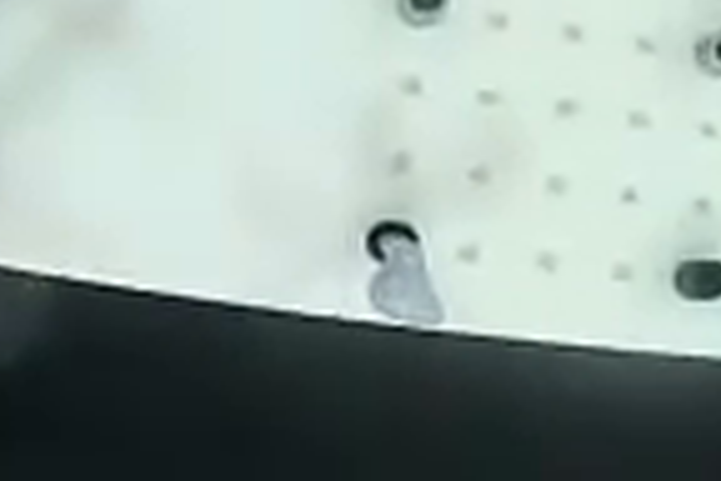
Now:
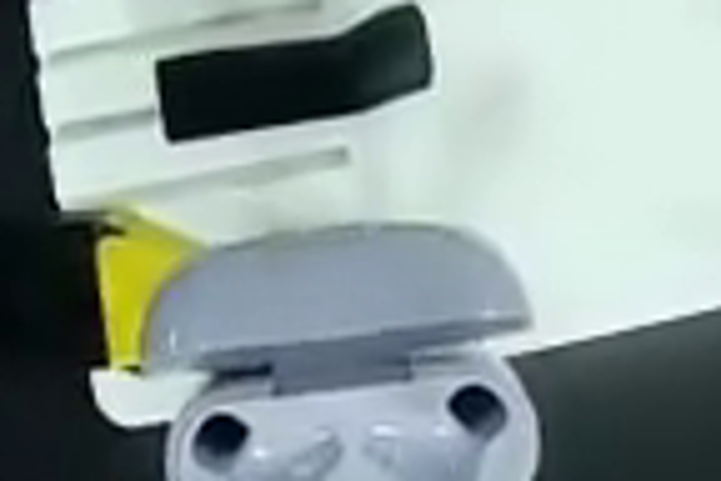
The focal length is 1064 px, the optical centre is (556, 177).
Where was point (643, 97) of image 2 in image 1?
[255, 58]
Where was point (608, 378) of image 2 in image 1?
[125, 338]
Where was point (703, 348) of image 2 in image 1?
[236, 349]
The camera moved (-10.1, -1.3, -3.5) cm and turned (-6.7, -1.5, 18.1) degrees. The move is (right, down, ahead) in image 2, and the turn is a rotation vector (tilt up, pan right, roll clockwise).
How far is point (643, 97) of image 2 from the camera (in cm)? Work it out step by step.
Same point in image 1: (255, 58)
Lens distortion: too large to triangulate
Depth ≈ 28.6 cm
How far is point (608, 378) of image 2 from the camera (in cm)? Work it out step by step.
Same point in image 1: (125, 338)
Lens distortion: too large to triangulate
Depth ≈ 28.8 cm
